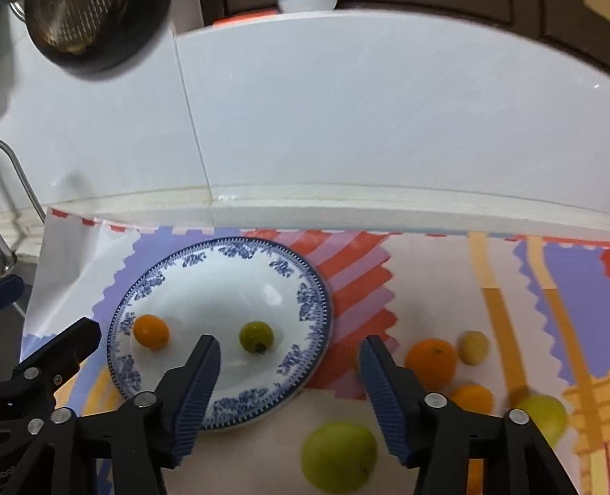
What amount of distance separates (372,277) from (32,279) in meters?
0.541

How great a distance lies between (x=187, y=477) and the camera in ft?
0.524

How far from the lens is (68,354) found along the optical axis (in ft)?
0.308

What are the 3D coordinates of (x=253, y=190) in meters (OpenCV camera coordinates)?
(-0.060, -0.067, 0.347)

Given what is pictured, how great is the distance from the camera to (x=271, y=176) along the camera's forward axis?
33.3 cm

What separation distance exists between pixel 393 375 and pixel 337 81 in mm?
256

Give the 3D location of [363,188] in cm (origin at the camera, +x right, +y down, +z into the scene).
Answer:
(6.5, -6.5, 32.7)

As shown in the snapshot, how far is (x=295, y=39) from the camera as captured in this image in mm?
230

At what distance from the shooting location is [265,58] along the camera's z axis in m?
0.245

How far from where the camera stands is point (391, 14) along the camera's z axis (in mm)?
204

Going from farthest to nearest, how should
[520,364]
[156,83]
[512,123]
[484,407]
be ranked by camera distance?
1. [156,83]
2. [512,123]
3. [520,364]
4. [484,407]

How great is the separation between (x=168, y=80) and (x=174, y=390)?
307 millimetres

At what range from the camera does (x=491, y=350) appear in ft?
0.731

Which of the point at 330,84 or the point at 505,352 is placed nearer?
the point at 505,352

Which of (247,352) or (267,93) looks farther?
(267,93)

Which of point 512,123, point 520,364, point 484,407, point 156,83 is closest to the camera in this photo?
point 484,407

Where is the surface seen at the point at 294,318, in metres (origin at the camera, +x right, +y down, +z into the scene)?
(-0.009, 0.062, 0.261)

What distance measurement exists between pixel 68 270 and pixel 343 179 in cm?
38.1

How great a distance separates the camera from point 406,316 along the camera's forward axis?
262mm

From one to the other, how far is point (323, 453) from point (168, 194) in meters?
0.344

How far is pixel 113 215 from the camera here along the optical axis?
37.8cm

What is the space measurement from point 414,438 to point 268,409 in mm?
153

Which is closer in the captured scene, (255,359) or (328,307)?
(255,359)
